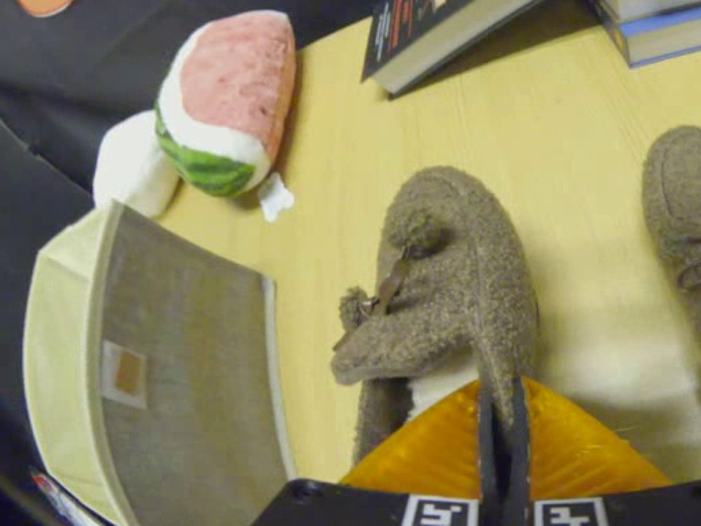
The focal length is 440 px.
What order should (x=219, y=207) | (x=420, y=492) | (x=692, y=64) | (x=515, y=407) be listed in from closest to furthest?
(x=420, y=492) → (x=515, y=407) → (x=692, y=64) → (x=219, y=207)

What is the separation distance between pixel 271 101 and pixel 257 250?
177mm

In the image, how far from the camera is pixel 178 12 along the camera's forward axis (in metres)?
0.62

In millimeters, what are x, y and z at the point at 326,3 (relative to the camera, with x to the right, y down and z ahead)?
(-80, -467, 604)

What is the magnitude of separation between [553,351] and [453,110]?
26.0 centimetres

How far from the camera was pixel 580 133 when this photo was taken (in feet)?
0.91

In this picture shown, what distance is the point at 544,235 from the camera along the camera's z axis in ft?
0.86

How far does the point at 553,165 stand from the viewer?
0.920 feet

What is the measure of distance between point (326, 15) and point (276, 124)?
343 mm

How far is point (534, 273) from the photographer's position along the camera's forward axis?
0.26 m

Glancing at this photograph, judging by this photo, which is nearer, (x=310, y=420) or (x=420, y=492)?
(x=420, y=492)

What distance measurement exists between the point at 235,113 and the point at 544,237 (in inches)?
12.62

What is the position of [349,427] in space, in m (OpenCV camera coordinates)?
(-0.011, 0.130, 0.286)

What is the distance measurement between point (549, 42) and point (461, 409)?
1.286 ft

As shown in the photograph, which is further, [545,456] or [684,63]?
[684,63]

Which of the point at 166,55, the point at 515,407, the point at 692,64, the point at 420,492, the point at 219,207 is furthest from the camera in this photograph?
the point at 166,55

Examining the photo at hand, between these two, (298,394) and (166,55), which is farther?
(166,55)

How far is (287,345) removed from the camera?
0.35 metres

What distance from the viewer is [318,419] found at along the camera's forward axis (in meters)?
0.30

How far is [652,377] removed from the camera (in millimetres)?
185

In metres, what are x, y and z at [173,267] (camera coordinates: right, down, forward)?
(-0.137, 0.010, 0.310)

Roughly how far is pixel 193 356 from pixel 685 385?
1.014 feet

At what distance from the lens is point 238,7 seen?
61.6cm
